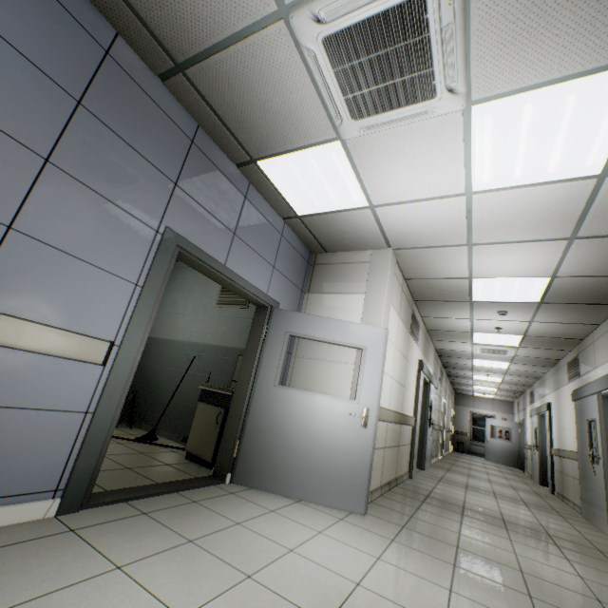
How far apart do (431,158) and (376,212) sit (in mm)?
957

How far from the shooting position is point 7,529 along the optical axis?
173 centimetres

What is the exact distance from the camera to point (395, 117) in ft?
7.82

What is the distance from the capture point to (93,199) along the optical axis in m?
2.14

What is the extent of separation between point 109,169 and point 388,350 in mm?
3816

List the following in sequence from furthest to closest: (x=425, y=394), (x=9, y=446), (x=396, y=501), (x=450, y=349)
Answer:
(x=450, y=349), (x=425, y=394), (x=396, y=501), (x=9, y=446)

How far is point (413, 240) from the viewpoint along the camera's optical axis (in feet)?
13.3

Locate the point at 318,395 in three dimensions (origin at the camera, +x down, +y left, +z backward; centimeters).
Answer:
(106, -17, -353)

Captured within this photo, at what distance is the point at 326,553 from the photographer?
7.34 feet

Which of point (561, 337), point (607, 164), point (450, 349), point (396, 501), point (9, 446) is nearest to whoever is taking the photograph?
point (9, 446)

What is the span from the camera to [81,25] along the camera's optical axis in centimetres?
205

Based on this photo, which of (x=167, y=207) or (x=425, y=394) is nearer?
(x=167, y=207)

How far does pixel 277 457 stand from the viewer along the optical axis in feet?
11.0

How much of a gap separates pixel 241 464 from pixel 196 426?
3.32 feet

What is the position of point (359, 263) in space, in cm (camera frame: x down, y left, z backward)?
(-60, -83, -452)

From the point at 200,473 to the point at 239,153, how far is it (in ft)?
11.7

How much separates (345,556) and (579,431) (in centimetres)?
637

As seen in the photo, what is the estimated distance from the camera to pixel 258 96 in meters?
2.51

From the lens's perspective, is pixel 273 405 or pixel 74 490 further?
pixel 273 405

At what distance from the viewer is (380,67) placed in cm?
207

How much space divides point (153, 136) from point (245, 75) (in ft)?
2.94

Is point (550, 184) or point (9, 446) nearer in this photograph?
point (9, 446)

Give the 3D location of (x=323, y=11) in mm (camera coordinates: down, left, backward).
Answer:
(-1772, -118, -1844)
